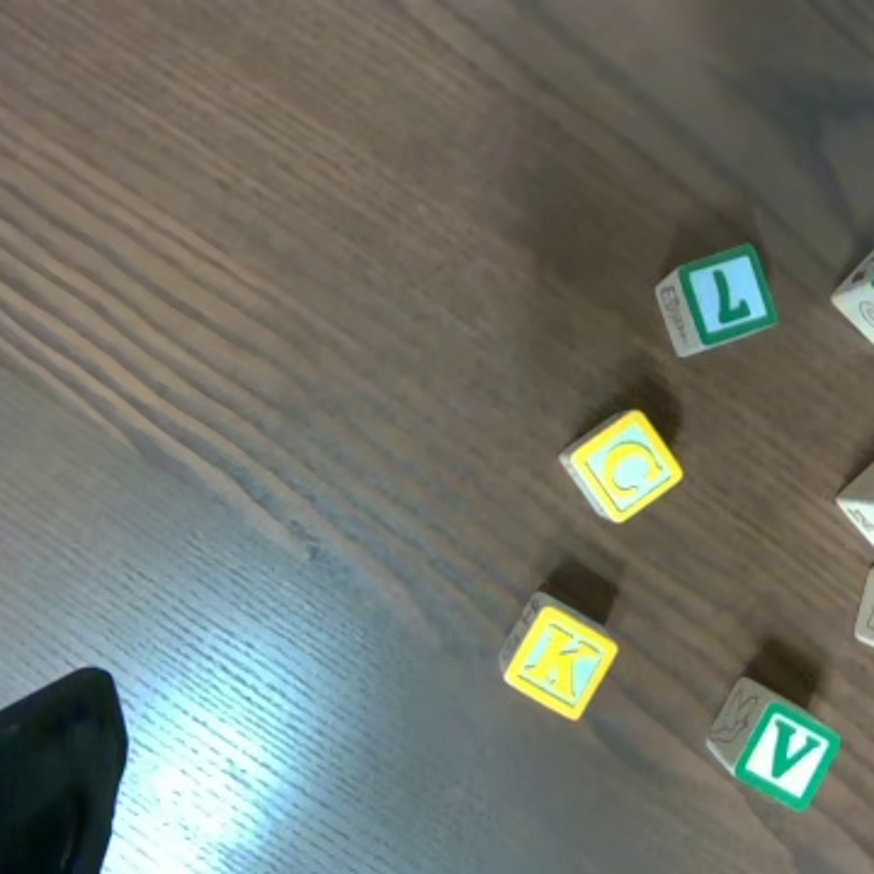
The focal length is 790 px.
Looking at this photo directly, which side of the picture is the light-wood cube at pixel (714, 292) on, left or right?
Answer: Right
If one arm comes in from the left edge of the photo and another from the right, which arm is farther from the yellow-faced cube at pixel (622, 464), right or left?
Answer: Left
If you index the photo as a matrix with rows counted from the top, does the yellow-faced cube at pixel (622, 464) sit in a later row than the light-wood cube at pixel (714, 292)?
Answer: Yes
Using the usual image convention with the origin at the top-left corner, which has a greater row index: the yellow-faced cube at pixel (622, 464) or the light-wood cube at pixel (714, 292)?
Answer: The yellow-faced cube
